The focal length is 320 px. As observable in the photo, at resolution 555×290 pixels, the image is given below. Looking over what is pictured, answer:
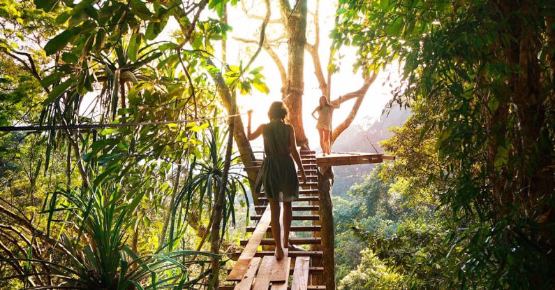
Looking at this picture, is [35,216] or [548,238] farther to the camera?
[35,216]

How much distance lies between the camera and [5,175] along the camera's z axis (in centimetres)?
913

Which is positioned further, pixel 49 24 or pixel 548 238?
pixel 49 24

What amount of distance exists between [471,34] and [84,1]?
1285 millimetres

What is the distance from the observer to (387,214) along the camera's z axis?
17.7 metres

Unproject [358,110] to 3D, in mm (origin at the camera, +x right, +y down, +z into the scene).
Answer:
(1912, -808, 7457)

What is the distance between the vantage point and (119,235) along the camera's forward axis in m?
1.79

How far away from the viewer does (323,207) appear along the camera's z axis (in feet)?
18.4

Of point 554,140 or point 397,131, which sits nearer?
point 554,140

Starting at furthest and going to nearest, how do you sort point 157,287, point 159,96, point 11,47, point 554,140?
point 11,47 → point 159,96 → point 157,287 → point 554,140

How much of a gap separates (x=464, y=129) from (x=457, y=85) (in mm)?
179

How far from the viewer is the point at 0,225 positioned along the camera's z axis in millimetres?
2584

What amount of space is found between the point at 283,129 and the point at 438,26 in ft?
3.87

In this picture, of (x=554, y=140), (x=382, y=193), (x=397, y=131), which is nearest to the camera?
(x=554, y=140)

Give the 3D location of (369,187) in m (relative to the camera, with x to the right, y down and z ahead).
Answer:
(5.29, 2.44, 18.12)

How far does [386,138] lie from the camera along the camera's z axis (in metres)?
30.5

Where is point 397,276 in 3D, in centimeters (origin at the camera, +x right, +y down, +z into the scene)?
(204, 223, 536)

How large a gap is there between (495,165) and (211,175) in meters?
1.69

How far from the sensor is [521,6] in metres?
1.18

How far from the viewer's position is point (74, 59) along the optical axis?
1.05m

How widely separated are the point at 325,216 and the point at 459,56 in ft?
14.9

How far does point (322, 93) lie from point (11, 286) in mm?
6946

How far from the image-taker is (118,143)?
76.1 inches
